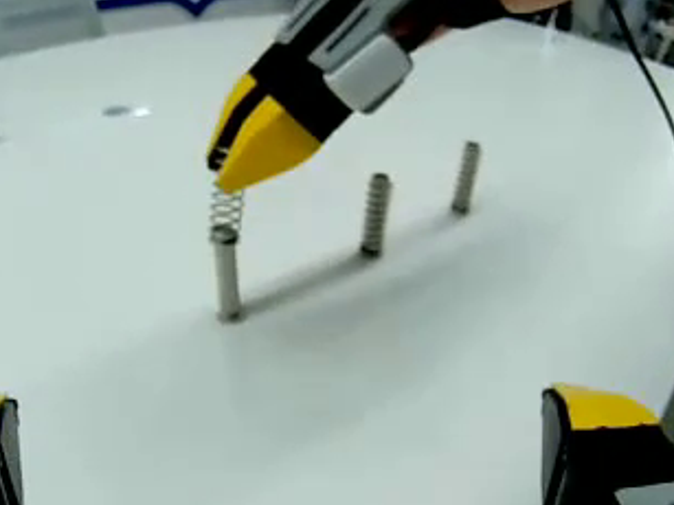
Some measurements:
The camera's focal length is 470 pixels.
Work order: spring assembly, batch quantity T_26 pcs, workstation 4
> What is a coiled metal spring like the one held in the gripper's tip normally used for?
It is used to store energy and push back when it is compressed.
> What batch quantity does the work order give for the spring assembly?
The batch quantity is T_26 pcs.
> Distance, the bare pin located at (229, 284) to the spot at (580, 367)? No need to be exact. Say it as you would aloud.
two hundred five millimetres
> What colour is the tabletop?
White
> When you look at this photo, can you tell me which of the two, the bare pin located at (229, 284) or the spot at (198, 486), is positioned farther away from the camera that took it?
the bare pin located at (229, 284)
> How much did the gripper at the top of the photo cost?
Can't tell from the photo
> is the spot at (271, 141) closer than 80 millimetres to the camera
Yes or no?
no
